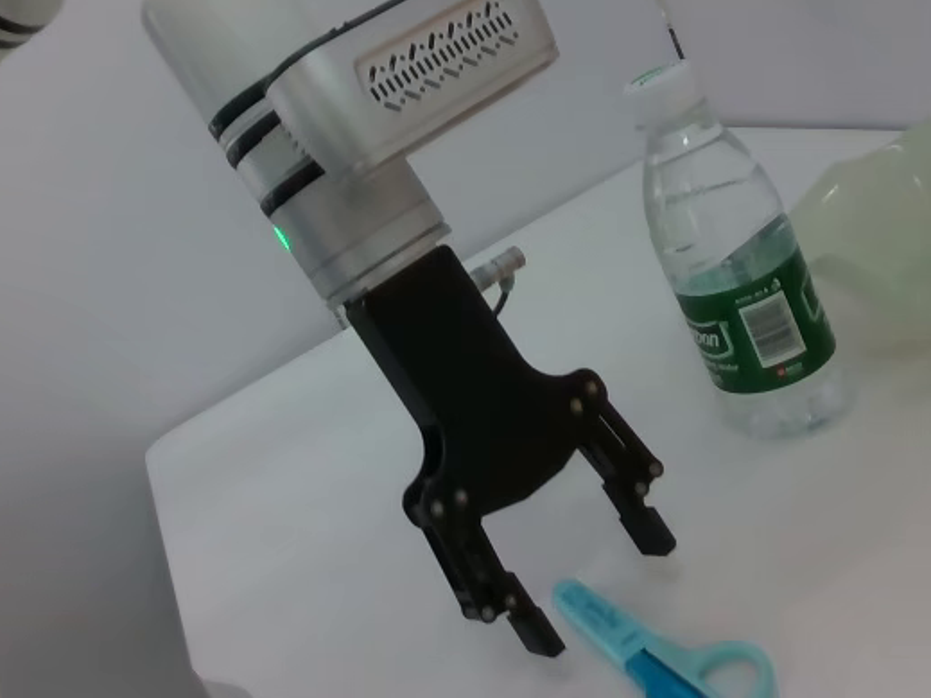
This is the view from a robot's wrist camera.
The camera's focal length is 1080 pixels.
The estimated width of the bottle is 57 millimetres.
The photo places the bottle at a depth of 477 millimetres.
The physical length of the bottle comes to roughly 182 millimetres.
